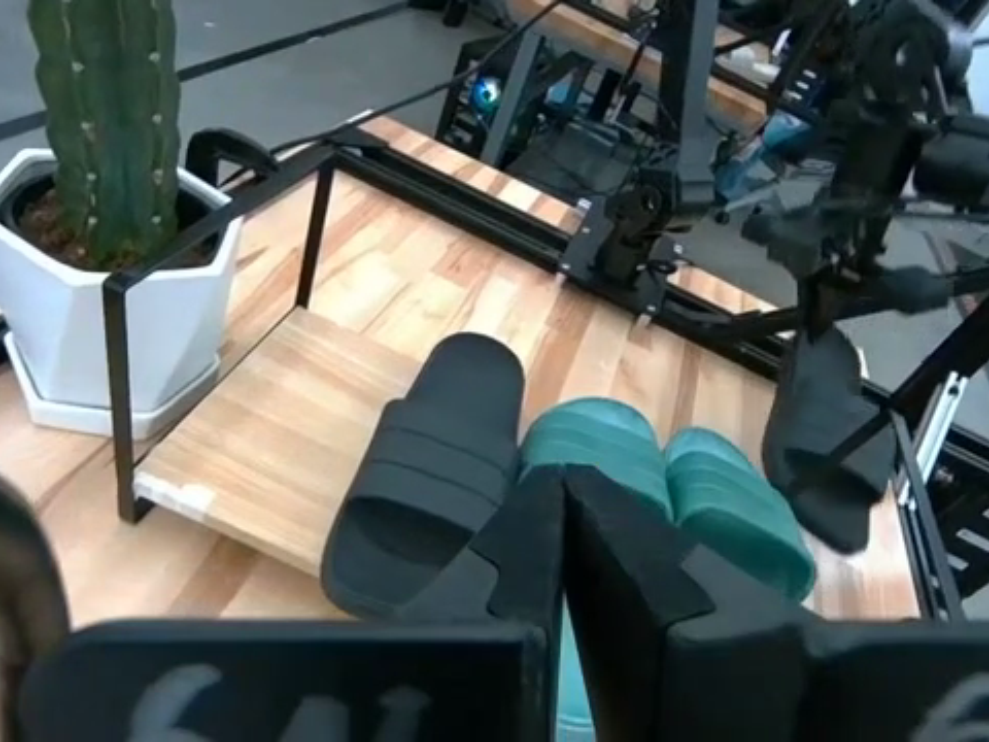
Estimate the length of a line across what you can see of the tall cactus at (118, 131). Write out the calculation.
Actual size ~ 6.9 cm
Opposite edges: (49, 136), (176, 128)
Size in pixels = sqrt((176 - 49)**2 + (136 - 128)**2) = 127 px
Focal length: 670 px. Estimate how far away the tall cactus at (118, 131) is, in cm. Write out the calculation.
Depth = focal length * actual size / size in pixels = 670 * 6.9 / 127 = 36.4 cm
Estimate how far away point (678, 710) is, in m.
0.056
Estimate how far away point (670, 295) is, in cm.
83.6
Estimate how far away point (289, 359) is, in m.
0.491
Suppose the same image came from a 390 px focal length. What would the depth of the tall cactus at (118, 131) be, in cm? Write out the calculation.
Depth = focal length * actual size / size in pixels = 390 * 6.9 / 127 = 21.2 cm
